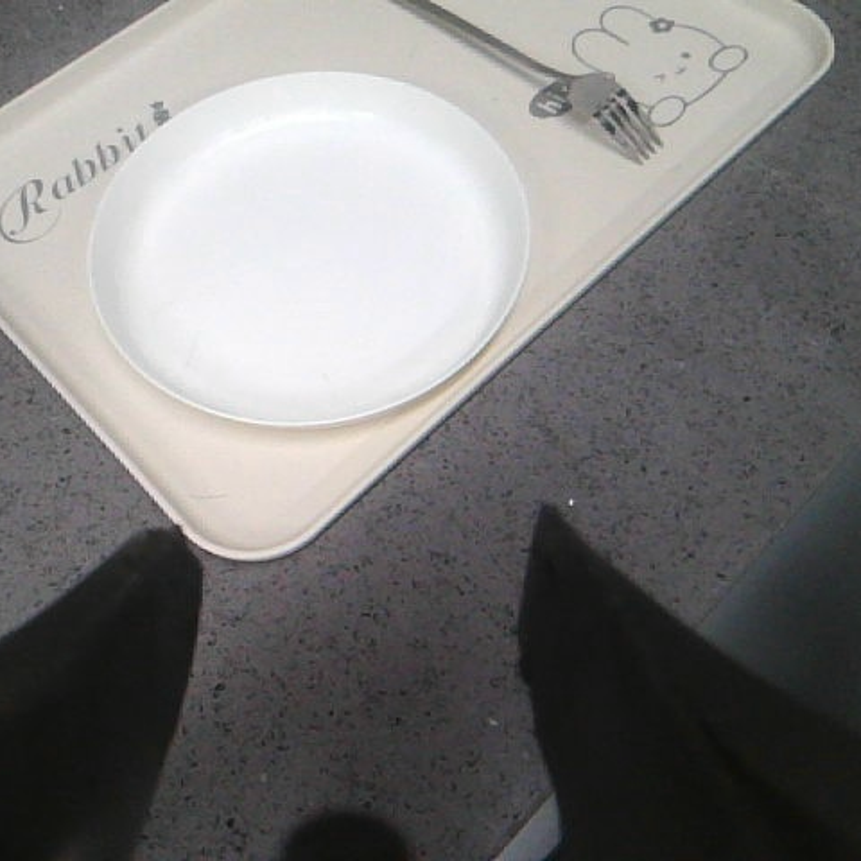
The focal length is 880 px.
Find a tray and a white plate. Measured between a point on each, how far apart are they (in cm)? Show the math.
Tray: pixel (2, 201), depth ≈ 41.2 cm
White plate: pixel (309, 246), depth ≈ 38.4 cm
Gap across the image ≈ 14.7 cm
Depth gap = 41.2 - 38.4 = 2.8 cm
Total distance = sqrt(gap across the image^2 + depth gap^2) = sqrt(14.7^2 + 2.8^2) = 15.0 cm
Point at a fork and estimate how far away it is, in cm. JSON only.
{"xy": [596, 97], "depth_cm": 41.6}
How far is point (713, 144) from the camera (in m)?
0.40
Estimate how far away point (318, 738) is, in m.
0.29
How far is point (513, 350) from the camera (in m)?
0.35
